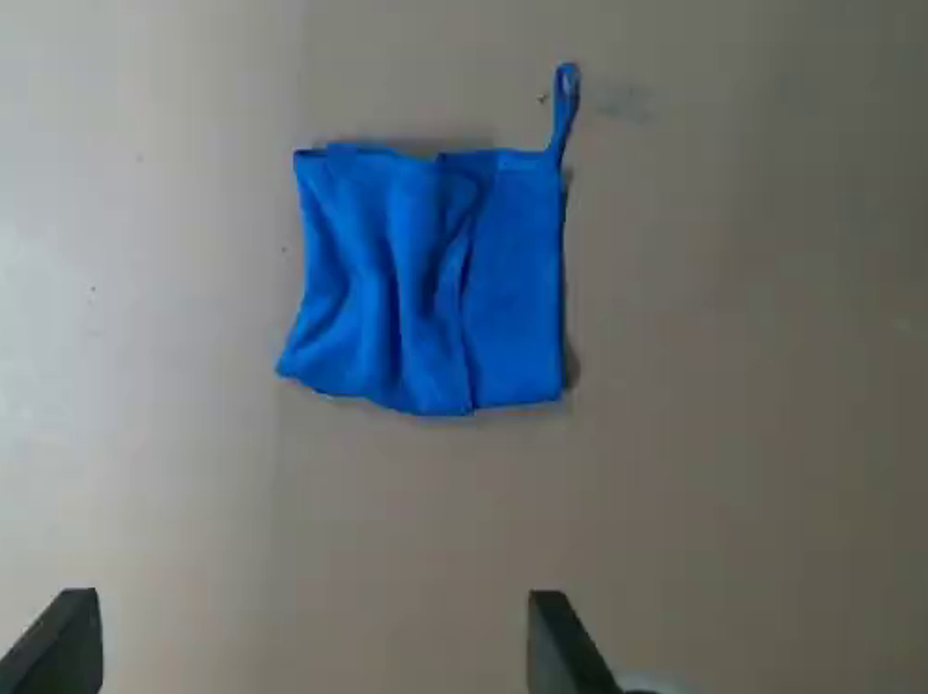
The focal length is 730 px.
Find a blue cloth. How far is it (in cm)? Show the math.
Position in the image: (434, 295)
Endpoints: (304, 230), (561, 242)
Size in the image = sqrt((561 - 304)^2 + (242 - 230)^2) = 257 px
Actual size ≈ 14.2 cm
Distance = focal length * actual size / size in the image = 730 * 14.2 / 257 = 40.3 cm
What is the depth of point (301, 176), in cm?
38.7
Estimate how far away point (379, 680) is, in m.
0.481
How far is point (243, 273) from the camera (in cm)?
41.8
